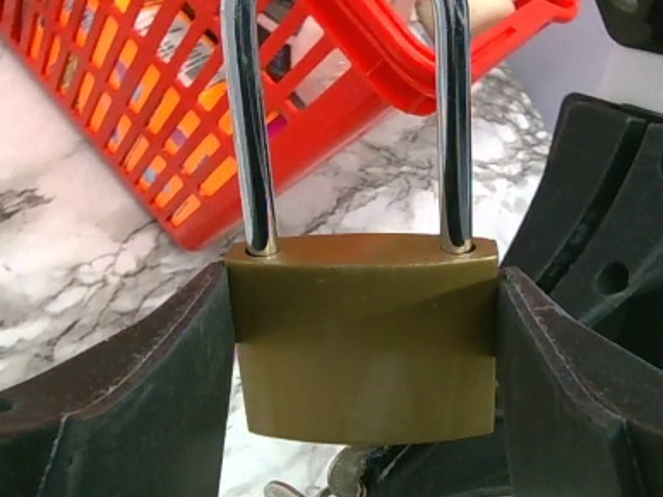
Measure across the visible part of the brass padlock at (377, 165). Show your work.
Actual span ≈ 4.5 cm
Edges: (239, 167), (470, 164)
Span in pixels = √((470 - 239)² + (167 - 164)²) = 231 px
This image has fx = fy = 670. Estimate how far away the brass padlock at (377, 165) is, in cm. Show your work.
Depth = focal length × actual span / span in pixels = 670 × 4.5 / 231 = 13.1 cm
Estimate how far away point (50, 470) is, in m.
0.065
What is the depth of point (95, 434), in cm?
7.4
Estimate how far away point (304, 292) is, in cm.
13.6
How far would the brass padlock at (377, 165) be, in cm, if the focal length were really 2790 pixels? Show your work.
Depth = focal length × actual span / span in pixels = 2790 × 4.5 / 231 = 54.4 cm
